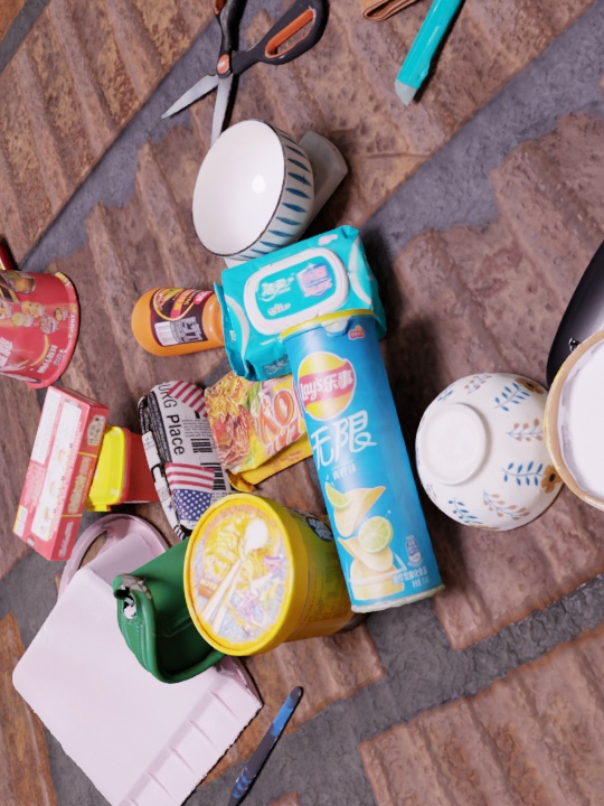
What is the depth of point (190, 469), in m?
0.897
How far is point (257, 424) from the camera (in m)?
0.862
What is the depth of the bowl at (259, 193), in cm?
86.9
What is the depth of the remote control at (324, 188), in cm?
91.5
